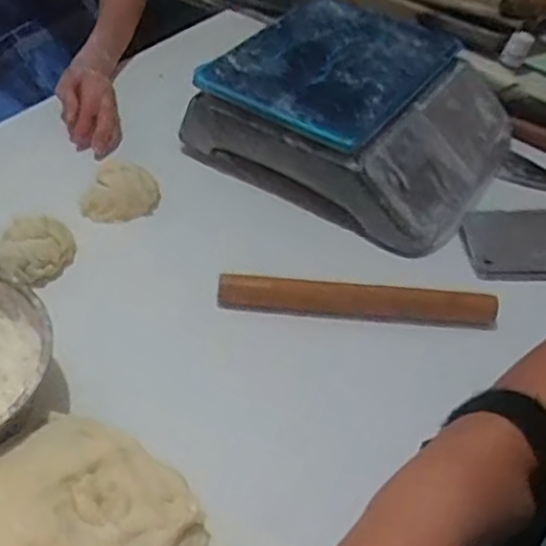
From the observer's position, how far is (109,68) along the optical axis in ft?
3.52

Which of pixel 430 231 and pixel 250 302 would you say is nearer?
pixel 250 302

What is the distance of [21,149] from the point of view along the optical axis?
91.9cm

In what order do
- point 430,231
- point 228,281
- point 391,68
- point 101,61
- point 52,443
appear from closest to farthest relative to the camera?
point 52,443
point 228,281
point 430,231
point 391,68
point 101,61

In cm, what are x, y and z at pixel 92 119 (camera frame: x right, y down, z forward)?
(-24.2, -20.5, 93.8)

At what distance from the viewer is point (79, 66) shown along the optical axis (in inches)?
37.81

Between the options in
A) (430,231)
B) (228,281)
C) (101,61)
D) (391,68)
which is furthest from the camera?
(101,61)

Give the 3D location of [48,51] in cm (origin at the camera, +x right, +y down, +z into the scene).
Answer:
(-38.9, -38.3, 121.2)

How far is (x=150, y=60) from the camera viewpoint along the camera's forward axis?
105.0 cm

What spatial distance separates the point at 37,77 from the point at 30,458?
87.3 centimetres

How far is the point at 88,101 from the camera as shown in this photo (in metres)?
0.94

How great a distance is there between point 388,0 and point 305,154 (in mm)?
404

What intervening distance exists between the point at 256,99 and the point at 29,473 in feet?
1.68

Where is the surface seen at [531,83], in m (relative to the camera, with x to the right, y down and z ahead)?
(0.359, -0.263, 1.019)

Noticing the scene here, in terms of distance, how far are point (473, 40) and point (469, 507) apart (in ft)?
2.77

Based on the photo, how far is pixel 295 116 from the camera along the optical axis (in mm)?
820

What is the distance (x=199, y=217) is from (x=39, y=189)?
0.22 m

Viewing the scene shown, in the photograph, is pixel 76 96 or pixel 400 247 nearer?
pixel 400 247

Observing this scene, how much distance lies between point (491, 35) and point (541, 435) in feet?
2.55

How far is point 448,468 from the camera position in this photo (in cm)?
34.8

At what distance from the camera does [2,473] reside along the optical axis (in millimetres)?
527

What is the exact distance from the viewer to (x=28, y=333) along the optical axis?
649 millimetres

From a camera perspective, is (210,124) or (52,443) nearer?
(52,443)
